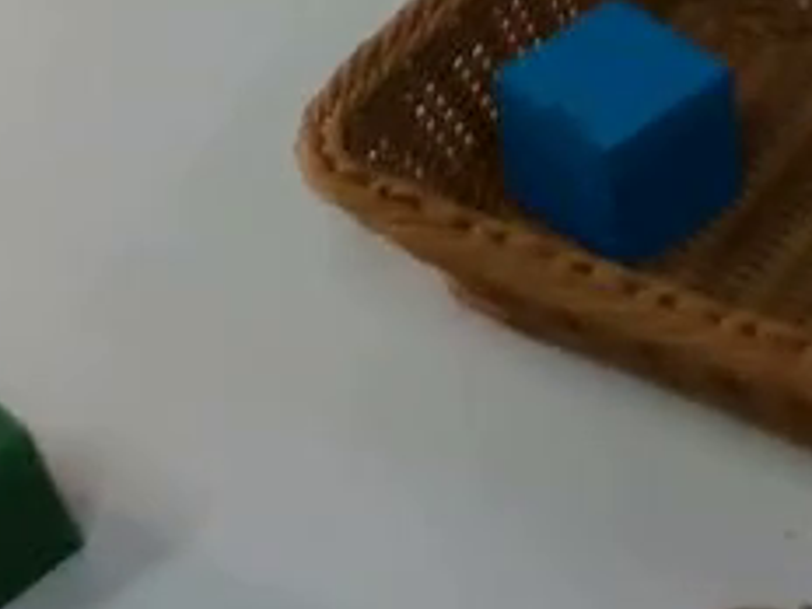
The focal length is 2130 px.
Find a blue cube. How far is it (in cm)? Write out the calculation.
Position in the image: (624, 141)
Edge pixels: (558, 36), (686, 236)
Size in pixels = sqrt((686 - 558)^2 + (236 - 36)^2) = 237 px
Physical size ≈ 6.9 cm
Distance = focal length * physical size / size in pixels = 2130 * 6.9 / 237 = 62.0 cm
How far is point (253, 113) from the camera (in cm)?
69.5
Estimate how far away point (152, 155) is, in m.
0.683
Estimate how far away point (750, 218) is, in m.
0.627
